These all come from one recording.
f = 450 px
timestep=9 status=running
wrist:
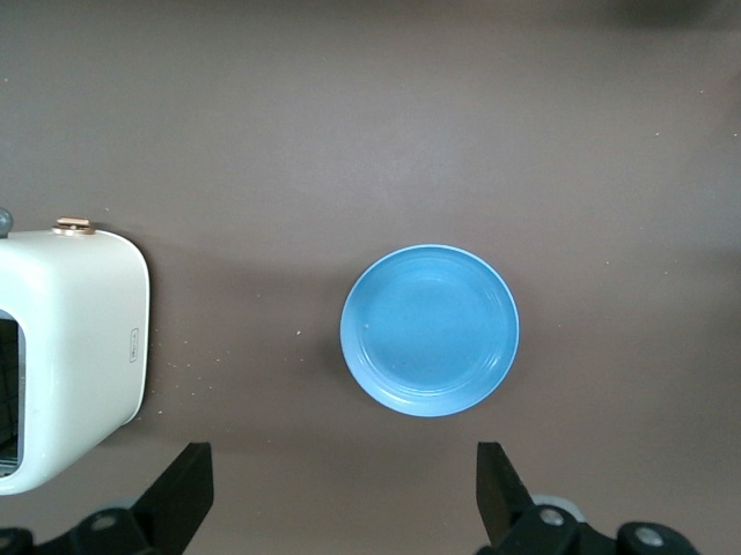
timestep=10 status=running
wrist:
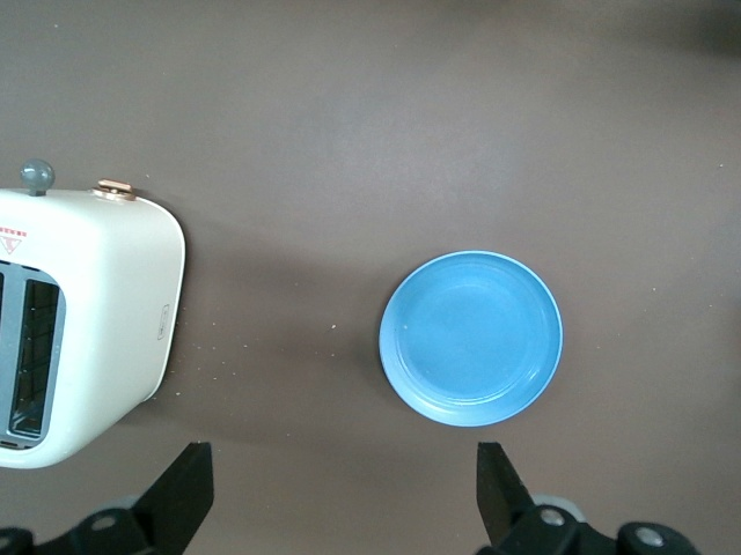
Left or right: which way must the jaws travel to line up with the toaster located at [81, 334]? Left.
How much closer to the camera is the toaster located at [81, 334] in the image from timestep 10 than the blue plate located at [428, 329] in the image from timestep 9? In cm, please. 17.7 centimetres.
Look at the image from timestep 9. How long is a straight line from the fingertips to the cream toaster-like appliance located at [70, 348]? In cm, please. 33.3 centimetres.
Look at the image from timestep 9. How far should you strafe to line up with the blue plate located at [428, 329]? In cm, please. 7.3 centimetres right.
